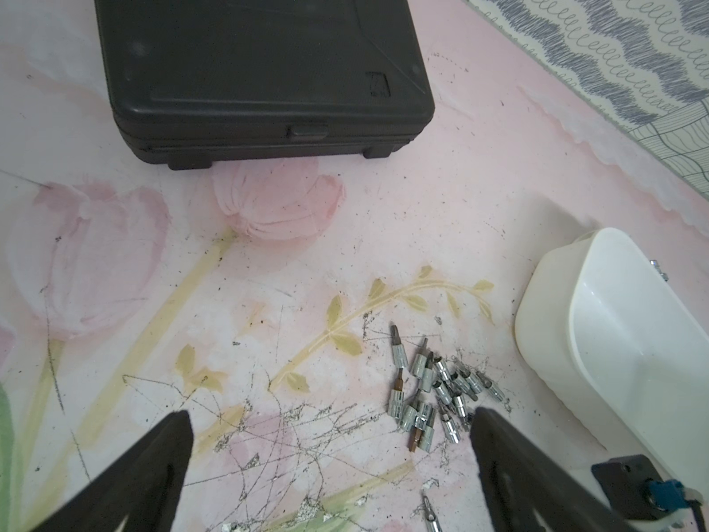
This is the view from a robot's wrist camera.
Between the surface at (546, 155) and the surface at (88, 356), the more distant from the lens is the surface at (546, 155).
distance from the surface at (546, 155) to the surface at (1, 52) is roughly 539mm
From where the picture was taken, the surface at (143, 111) is about 153mm away.
